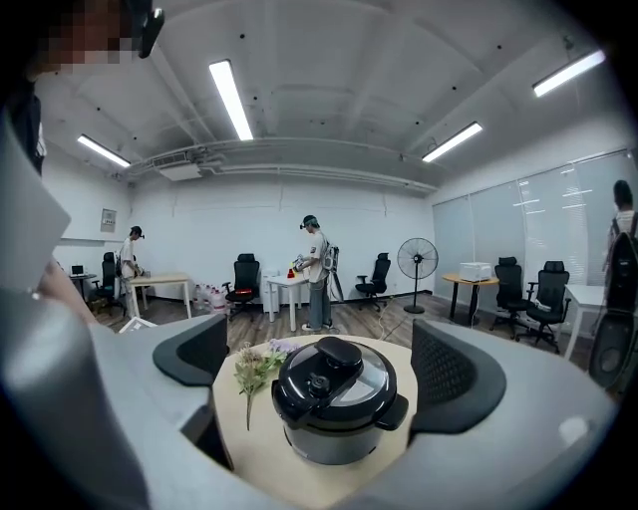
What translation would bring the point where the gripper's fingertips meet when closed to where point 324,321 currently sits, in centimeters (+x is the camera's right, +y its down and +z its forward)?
(12.2, 111.7, 221.8)

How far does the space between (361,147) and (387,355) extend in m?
3.720

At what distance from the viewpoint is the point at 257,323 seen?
7.864 feet

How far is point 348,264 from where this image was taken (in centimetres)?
340.2

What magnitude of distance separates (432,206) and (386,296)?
2830 millimetres

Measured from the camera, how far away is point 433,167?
3.265 metres

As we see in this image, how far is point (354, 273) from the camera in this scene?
3422mm

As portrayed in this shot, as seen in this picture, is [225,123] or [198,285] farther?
[198,285]

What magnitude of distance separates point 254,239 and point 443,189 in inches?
190.51

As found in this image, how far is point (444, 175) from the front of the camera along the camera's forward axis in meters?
2.994

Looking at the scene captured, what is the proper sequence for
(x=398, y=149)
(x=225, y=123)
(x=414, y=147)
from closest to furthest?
(x=225, y=123) < (x=414, y=147) < (x=398, y=149)

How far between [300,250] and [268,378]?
111.63 inches

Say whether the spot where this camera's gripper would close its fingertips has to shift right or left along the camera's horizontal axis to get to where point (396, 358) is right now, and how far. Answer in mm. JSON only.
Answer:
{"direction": "right", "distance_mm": 365}

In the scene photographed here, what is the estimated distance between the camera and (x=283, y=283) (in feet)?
7.179

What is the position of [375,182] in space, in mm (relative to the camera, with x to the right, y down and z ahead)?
(1307, -1519, 3118)

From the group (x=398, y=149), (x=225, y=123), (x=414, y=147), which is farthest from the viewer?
(x=398, y=149)

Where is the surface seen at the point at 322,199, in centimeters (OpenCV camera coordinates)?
(11.5, -114.8, 334.1)

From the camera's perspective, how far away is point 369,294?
3.303m

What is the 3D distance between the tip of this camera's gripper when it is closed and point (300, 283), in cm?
223.4

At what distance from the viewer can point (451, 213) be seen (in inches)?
116.80

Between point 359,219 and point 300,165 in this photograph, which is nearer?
point 300,165

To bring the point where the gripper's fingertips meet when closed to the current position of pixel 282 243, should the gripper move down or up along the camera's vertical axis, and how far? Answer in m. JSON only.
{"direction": "up", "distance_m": 0.190}

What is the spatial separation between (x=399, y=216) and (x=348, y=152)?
82.79 inches

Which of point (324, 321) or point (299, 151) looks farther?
point (299, 151)

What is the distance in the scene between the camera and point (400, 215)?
142.25 inches

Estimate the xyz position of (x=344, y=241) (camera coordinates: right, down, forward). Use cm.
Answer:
(61.4, -19.0, 338.9)

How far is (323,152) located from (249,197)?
2069 mm
